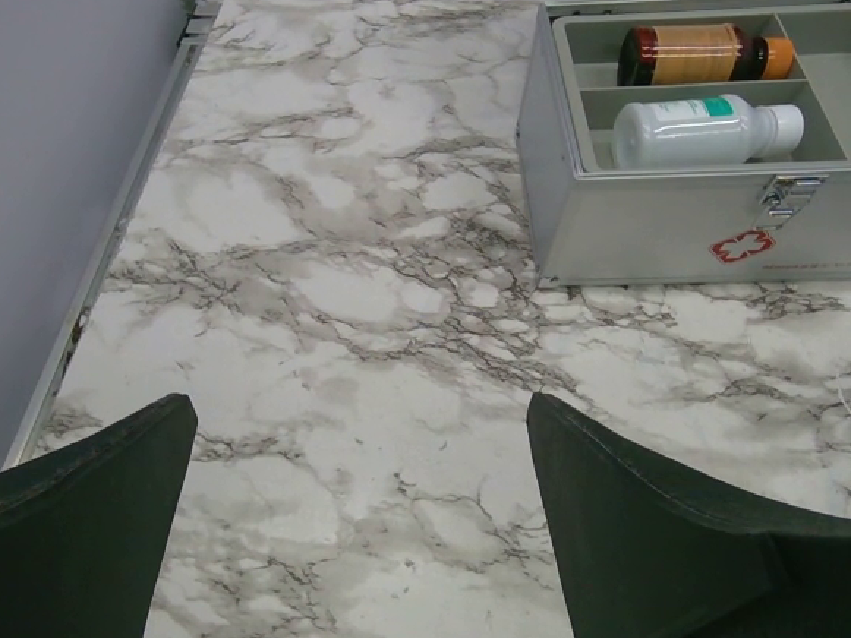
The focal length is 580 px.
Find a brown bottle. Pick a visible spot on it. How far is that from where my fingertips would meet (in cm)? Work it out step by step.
Where the fingertips would meet: pixel (361, 406), depth ~ 14.9 cm
Brown bottle: pixel (709, 51), depth ~ 35.5 cm
Ahead = object depth - fingertip depth = 35.5 - 14.9 = 20.6 cm
Right of the fingertips ~ 20.8 cm
Down from the fingertips ~ -19.5 cm
Straight-line distance = sqrt(ahead**2 + right**2 + down**2) = sqrt(20.6**2 + 20.8**2 + (-19.5)**2) = 35.2 cm
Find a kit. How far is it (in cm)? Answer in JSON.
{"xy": [624, 212], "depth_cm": 34.2}
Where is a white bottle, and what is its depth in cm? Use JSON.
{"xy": [715, 129], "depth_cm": 32.4}
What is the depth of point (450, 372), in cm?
39.7
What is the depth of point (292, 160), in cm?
49.3
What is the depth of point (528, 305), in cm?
41.7
